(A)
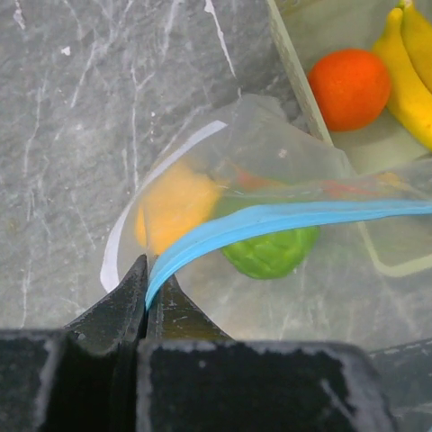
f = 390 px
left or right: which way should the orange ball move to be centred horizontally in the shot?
left
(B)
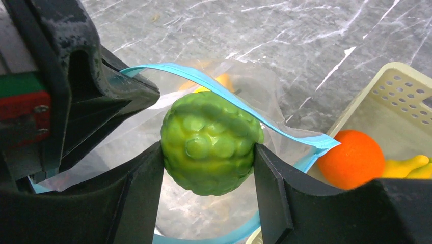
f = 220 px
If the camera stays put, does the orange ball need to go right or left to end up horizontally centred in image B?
left
